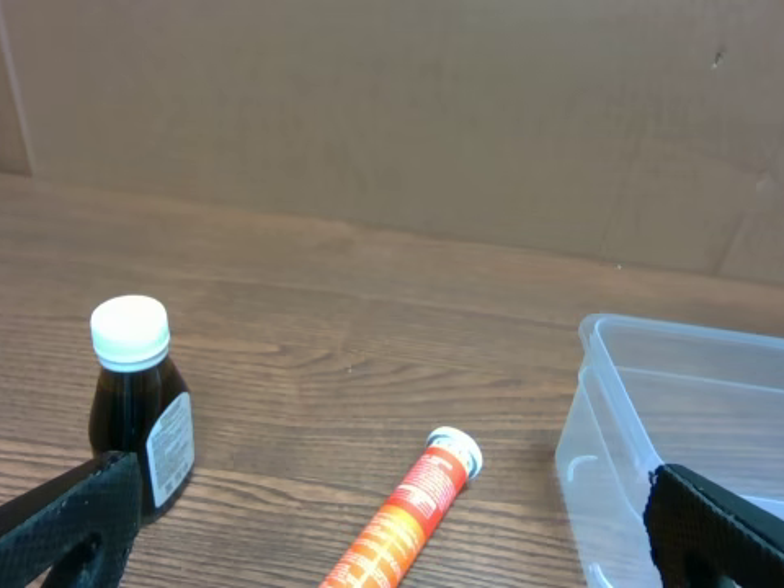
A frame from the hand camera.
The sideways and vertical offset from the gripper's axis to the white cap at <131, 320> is 10.6 centimeters to the left and 3.2 centimeters down.
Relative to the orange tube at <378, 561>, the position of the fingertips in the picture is higher.
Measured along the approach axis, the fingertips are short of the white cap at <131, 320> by 11.8 centimeters.
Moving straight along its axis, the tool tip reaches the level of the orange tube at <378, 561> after 8.4 centimeters.
